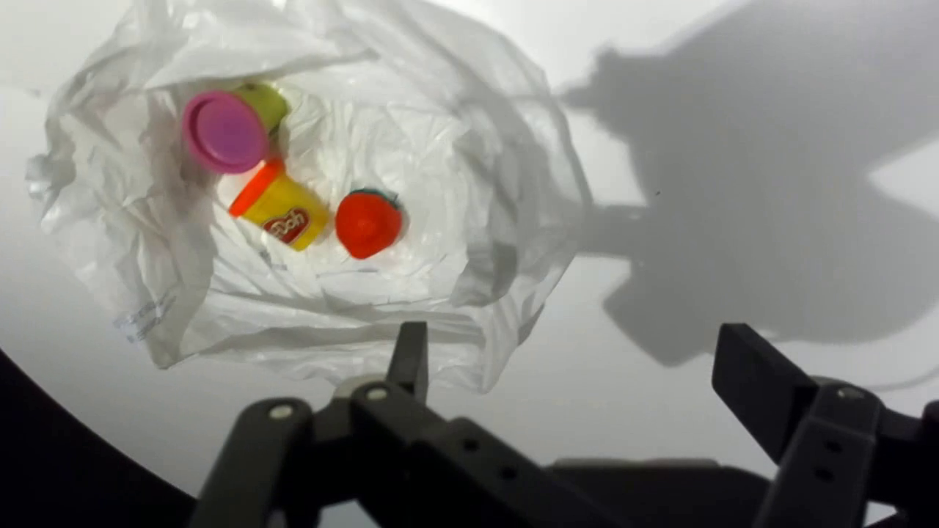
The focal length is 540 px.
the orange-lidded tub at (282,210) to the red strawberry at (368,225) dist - 60 mm
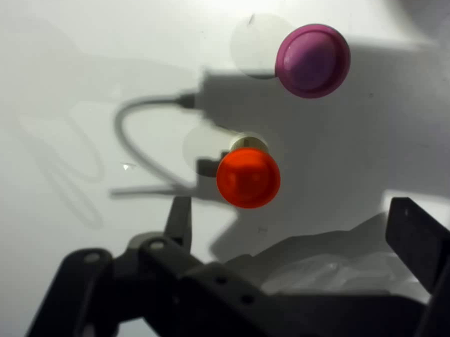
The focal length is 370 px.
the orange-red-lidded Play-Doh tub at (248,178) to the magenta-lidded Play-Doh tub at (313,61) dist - 104 mm
